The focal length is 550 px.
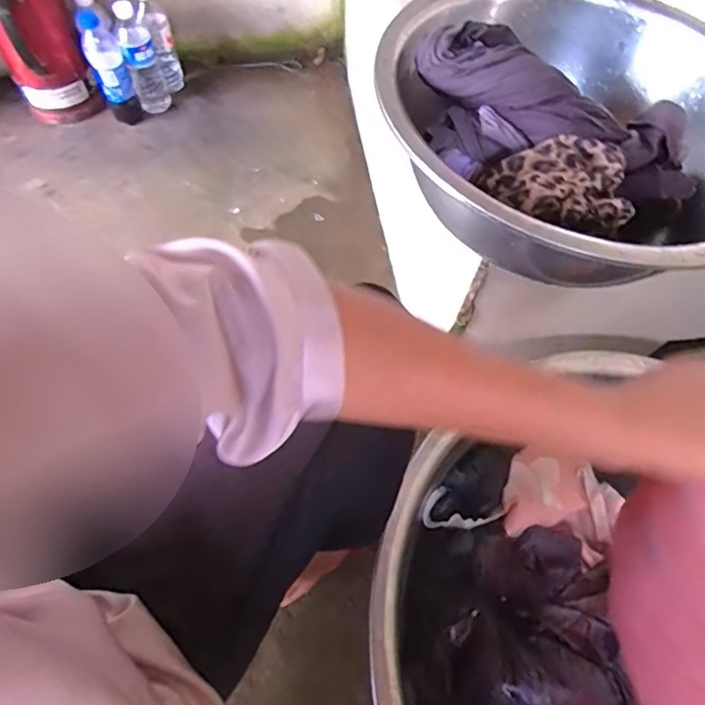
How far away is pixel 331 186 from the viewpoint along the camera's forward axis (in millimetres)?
1086

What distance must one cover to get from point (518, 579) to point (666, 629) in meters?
0.395

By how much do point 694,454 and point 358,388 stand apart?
0.183 m

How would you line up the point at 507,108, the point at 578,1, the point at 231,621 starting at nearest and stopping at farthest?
the point at 231,621 → the point at 507,108 → the point at 578,1

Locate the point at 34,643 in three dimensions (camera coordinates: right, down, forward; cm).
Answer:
(-11.7, 10.6, 21.6)

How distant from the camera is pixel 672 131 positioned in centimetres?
54.5

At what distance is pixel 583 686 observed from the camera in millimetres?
620

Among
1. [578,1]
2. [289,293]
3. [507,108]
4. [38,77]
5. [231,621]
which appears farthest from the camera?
[38,77]

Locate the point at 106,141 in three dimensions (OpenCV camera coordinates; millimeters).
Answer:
(-513, -443, 1113)

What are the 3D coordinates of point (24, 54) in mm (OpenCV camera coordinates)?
(-628, -572, 1004)

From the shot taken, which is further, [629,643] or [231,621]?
[231,621]

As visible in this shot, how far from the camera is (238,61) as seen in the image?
4.082ft

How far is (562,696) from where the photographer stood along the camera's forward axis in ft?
1.968

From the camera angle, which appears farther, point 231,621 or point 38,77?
point 38,77

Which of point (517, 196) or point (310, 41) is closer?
point (517, 196)

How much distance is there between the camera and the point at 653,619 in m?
0.307

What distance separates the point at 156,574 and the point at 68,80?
3.440 ft

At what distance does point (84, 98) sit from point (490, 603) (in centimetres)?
117.0

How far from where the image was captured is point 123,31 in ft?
3.254

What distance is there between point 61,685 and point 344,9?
52.50 inches

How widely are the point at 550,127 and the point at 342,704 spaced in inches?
27.47

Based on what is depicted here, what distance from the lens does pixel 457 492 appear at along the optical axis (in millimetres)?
722

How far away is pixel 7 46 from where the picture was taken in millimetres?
991
